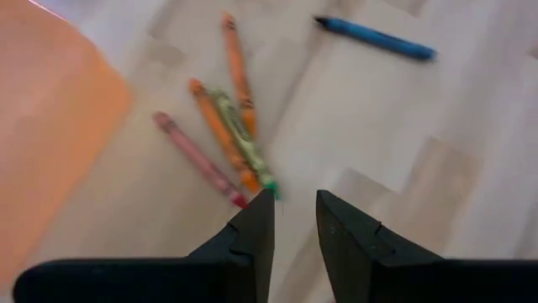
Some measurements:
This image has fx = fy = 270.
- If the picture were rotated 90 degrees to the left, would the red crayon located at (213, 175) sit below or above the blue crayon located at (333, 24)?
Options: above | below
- below
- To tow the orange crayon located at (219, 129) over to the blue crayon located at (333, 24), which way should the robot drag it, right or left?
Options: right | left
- right
